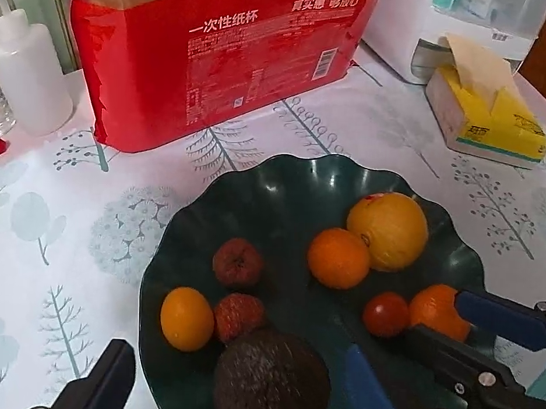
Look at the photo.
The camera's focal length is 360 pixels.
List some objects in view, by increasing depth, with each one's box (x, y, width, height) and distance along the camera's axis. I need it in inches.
1. orange fruit: [160, 287, 54, 65], 7.6 in
2. dark red lychee: [214, 293, 52, 51], 7.7 in
3. red cherry tomato: [362, 291, 48, 46], 8.0 in
4. orange fruit: [307, 227, 63, 63], 8.2 in
5. orange fruit: [346, 193, 82, 78], 8.3 in

